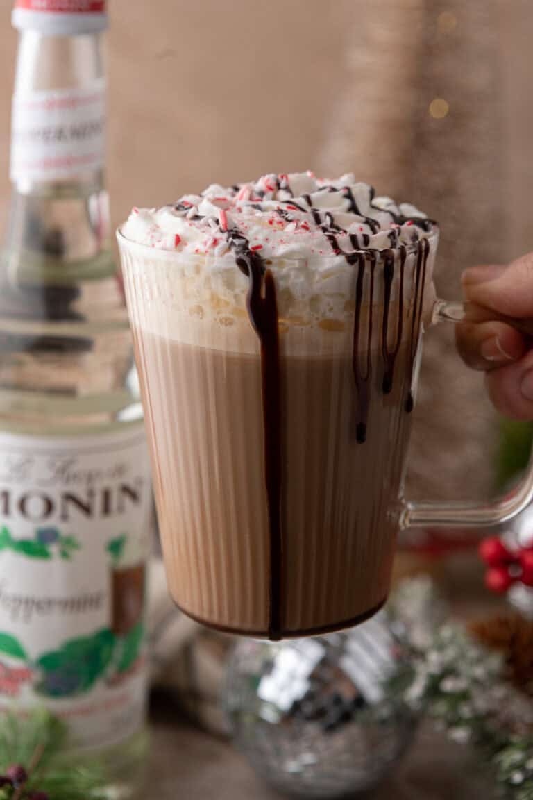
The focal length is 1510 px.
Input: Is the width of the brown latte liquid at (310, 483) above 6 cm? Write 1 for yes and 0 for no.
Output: 1
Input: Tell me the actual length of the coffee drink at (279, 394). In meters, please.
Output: 0.132 m or so.
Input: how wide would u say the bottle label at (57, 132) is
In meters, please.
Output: That'd be about 0.037 m.
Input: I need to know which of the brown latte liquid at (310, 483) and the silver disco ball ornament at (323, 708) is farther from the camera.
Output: Probably the silver disco ball ornament.
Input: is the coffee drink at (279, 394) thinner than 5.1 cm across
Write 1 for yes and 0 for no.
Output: 0
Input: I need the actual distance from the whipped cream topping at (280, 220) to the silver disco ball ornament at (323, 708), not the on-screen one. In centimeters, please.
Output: Looks like 24.3 cm.
